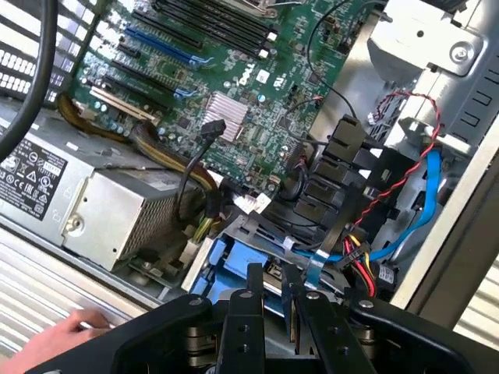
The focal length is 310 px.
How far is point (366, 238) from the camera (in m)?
0.263
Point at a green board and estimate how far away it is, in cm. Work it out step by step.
Location: (253, 160)
Edge pixels: (103, 15), (304, 99)
Size in the image = √((304 − 103)² + (99 − 15)²) = 218 px
Physical size ≈ 26.4 cm
Depth = focal length × physical size ÷ size in the image = 310 × 26.4 ÷ 218 = 37.5 cm
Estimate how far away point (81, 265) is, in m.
0.225
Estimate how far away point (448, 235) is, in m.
0.198
